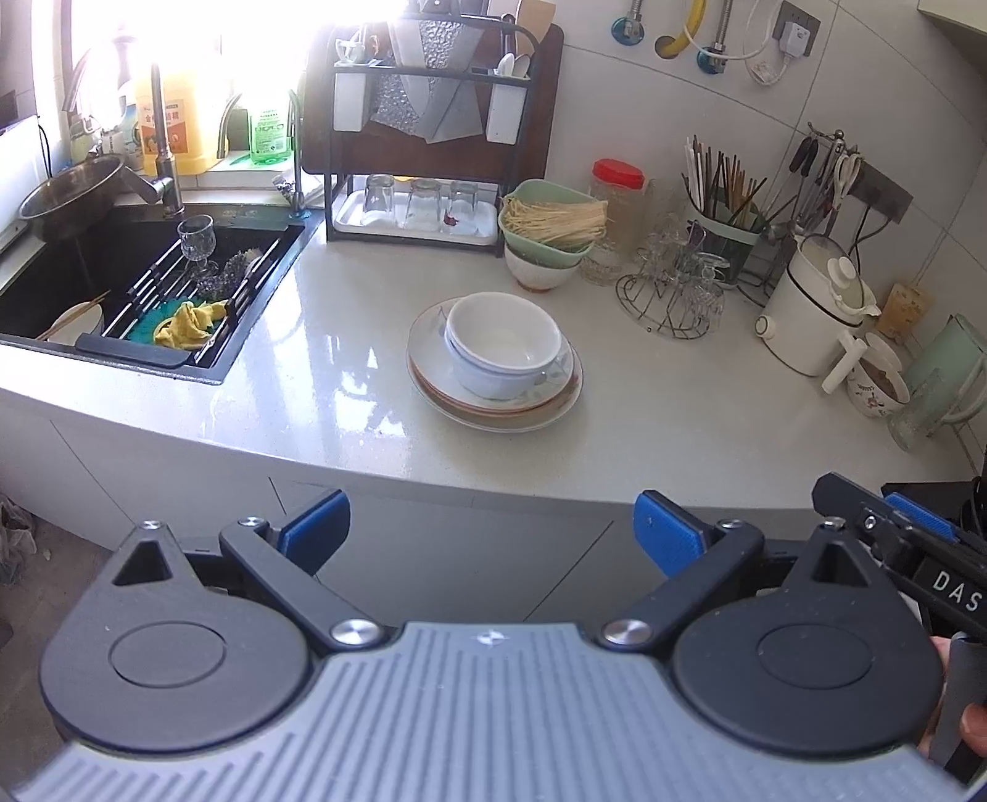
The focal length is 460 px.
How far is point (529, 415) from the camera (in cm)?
46.8
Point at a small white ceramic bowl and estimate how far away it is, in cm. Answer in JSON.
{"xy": [501, 332], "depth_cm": 52.1}
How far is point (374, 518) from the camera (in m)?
0.494
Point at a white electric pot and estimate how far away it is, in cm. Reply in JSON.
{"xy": [803, 321], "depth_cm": 63.6}
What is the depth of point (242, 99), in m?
0.734
